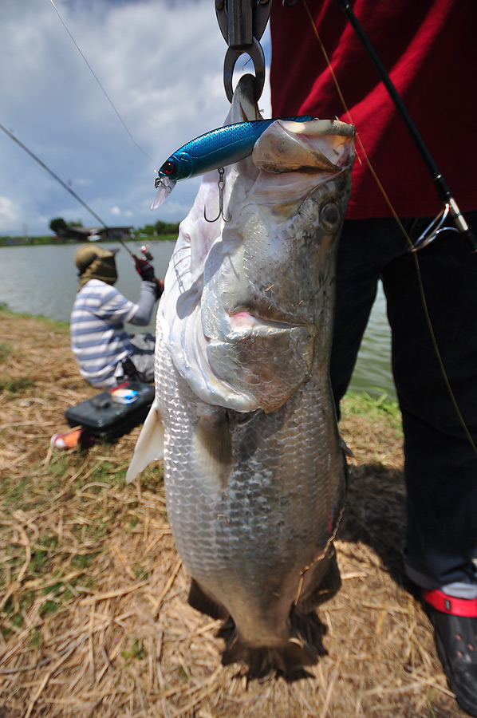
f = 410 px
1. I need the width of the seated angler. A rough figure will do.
0.4 metres
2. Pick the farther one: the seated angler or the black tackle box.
the seated angler
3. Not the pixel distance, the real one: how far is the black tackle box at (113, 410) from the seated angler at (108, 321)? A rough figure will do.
0.8 metres
